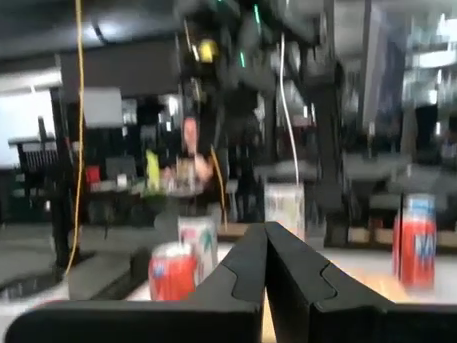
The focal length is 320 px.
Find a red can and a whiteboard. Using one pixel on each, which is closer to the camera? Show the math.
Red can: at (173, 261), depth ≈ 40.9 cm
Whiteboard: at (6, 114), depth ≈ 404.6 cm
Comparison: 40.9 < 404.6
Answer: red can
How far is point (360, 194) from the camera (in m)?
1.040
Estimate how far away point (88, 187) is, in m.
2.575
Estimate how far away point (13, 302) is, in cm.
23.5
